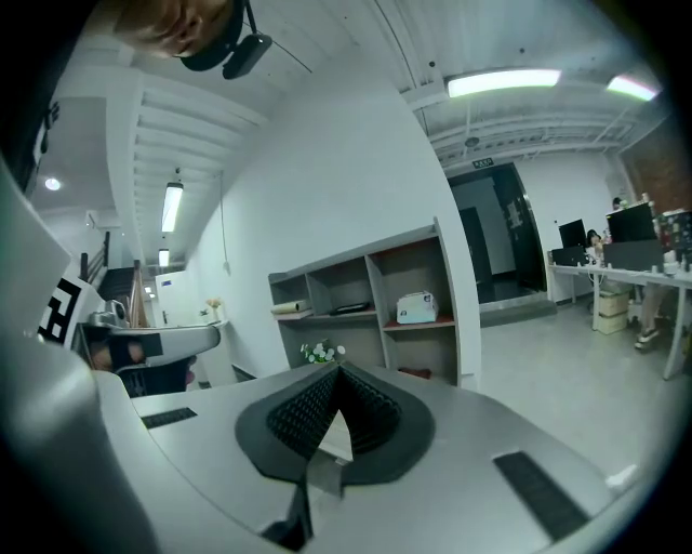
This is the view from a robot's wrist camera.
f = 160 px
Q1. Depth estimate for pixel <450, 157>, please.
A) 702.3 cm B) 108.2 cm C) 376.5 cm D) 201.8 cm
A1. D) 201.8 cm

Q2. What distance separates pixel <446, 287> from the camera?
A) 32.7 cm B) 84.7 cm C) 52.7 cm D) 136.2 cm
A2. C) 52.7 cm

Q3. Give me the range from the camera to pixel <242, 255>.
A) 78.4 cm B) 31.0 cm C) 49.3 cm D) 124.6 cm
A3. D) 124.6 cm

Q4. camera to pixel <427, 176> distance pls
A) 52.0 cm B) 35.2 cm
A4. A) 52.0 cm

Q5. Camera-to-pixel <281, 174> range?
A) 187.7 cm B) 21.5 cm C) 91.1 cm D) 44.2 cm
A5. C) 91.1 cm

